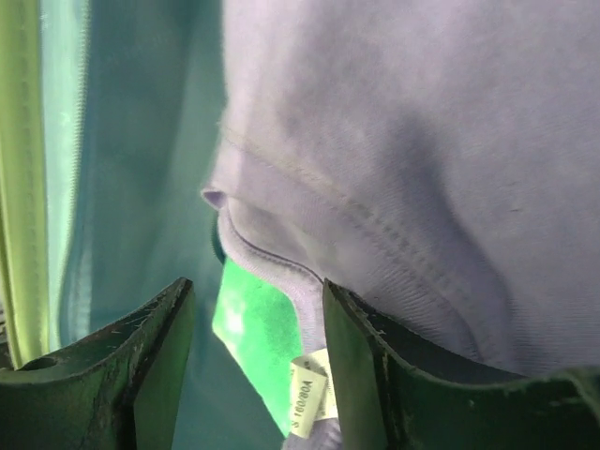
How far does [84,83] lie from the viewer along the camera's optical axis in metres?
0.15

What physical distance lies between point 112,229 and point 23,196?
44 millimetres

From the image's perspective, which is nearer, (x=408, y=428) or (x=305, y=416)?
(x=408, y=428)

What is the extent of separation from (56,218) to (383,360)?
0.17 m

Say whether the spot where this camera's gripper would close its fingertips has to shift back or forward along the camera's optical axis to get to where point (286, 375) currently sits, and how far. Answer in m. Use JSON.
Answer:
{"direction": "forward", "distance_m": 0.037}

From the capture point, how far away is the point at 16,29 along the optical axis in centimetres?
14.7

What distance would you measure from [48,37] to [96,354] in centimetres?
13.2

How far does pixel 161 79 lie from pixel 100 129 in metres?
0.04

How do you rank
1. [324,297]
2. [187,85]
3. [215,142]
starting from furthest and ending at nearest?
[215,142], [187,85], [324,297]

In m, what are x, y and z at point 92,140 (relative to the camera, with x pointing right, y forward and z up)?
(-0.088, 0.165, 0.036)

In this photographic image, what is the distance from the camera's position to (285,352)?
183 mm

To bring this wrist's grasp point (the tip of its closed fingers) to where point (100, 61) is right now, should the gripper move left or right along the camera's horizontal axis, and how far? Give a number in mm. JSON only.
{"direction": "left", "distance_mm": 61}

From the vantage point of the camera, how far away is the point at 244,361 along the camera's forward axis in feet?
0.67

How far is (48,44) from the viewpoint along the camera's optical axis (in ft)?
0.48

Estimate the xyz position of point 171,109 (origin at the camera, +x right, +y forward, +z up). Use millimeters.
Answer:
(-68, 209, 61)

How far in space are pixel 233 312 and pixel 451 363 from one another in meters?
0.14

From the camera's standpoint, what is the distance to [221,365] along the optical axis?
0.28m

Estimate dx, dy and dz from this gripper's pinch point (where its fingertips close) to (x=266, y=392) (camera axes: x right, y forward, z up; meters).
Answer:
(-0.001, 0.047, -0.060)

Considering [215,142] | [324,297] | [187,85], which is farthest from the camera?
[215,142]

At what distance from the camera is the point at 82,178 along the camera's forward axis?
168 millimetres

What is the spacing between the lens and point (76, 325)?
219mm

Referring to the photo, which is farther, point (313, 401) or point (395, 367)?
point (313, 401)

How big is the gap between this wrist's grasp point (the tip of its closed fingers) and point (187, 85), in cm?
12.0

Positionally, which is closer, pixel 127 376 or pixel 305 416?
pixel 127 376

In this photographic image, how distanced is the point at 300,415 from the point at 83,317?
0.14 m

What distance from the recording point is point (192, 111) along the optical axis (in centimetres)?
22.0

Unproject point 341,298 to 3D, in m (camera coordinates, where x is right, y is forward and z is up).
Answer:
(0.012, 0.120, -0.022)
